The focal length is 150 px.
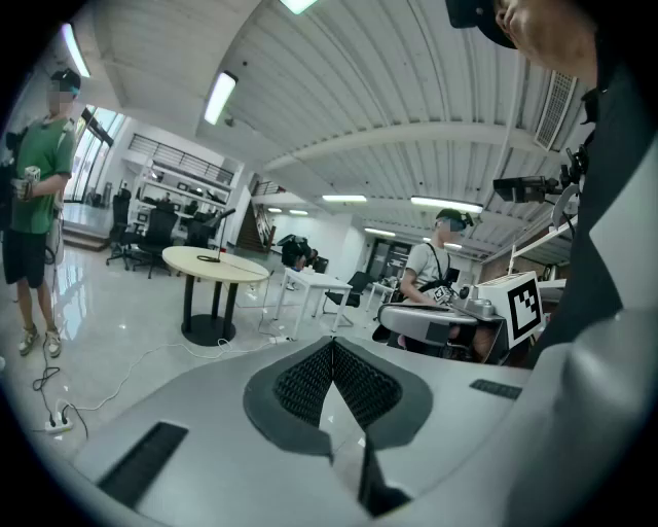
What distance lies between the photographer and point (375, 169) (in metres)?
2.545

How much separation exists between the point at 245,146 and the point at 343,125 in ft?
8.131

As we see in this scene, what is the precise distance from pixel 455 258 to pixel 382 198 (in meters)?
3.938

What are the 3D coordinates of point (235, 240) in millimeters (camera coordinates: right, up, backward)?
(-3486, 833, -5230)

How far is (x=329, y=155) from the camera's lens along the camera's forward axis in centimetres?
257.2

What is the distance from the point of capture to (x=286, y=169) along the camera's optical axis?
11.763 ft

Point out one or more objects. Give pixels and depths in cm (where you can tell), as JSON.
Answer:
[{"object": "table", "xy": [231, 269], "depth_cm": 118.3}, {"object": "lamp", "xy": [220, 236]}]

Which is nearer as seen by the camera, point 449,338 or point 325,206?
point 449,338

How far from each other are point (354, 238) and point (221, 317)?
503.2cm

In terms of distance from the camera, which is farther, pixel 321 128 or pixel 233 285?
pixel 321 128

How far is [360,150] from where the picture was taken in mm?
2181

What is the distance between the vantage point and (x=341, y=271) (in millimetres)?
5771

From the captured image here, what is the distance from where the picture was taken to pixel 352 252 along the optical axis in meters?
5.933

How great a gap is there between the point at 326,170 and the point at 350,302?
2815 millimetres

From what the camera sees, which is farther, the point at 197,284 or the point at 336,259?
the point at 336,259

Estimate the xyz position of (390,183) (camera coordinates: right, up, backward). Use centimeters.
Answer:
(123.4, 161.1, -284.0)

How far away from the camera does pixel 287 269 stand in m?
1.996

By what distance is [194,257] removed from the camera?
3.478 feet
